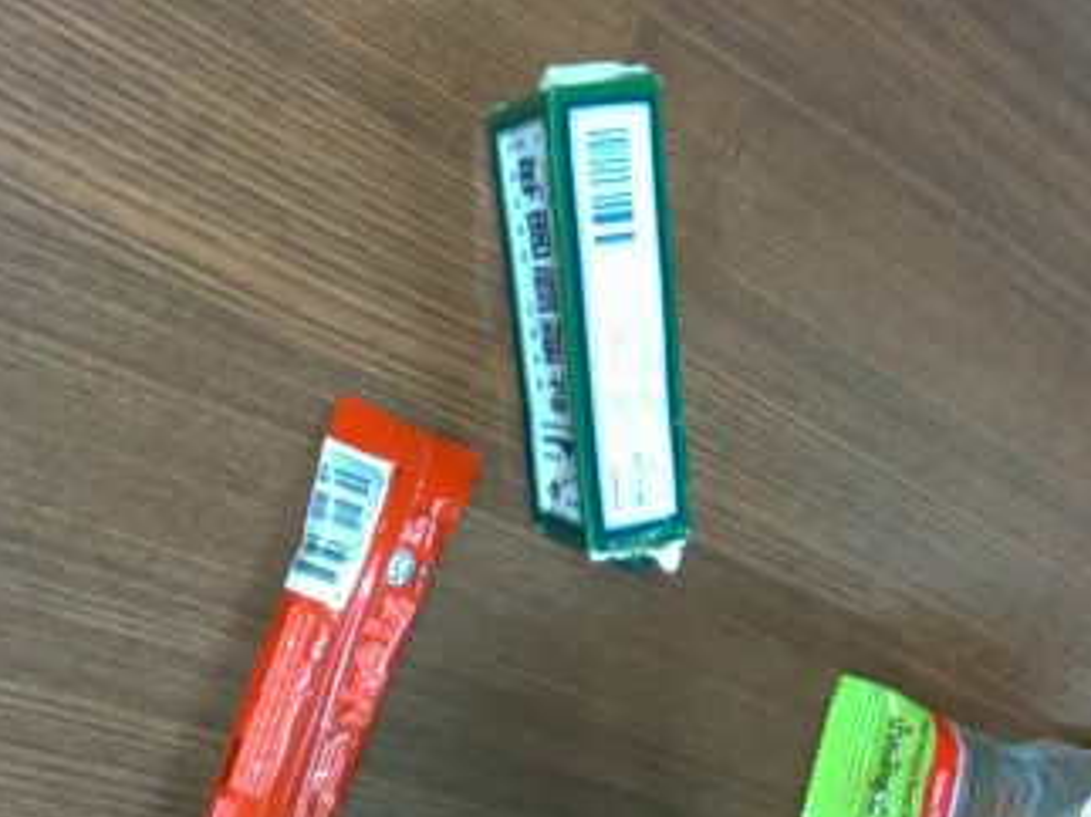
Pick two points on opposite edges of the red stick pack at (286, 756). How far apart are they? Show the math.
True span ≈ 2.7 cm
Edges: (234, 737), (348, 779)
Apparent span = √((348 - 234)² + (779 - 737)²) = 121 px
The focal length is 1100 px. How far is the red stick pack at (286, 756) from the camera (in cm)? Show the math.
Depth = focal length · true span / apparent span = 1100 · 2.7 / 121 = 24.5 cm
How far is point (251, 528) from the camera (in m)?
0.232
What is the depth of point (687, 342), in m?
0.265
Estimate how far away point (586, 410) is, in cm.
22.3
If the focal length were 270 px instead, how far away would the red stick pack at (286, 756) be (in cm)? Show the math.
Depth = focal length · true span / apparent span = 270 · 2.7 / 121 = 6.0 cm
